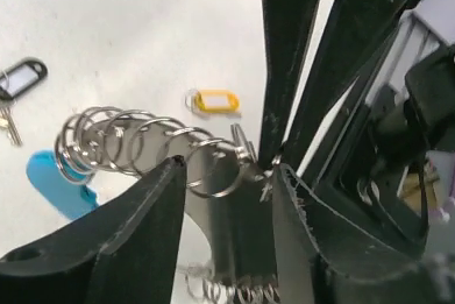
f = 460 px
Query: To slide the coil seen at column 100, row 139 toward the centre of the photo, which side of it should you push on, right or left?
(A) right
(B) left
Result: B
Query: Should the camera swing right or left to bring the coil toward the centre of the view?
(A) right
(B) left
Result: B
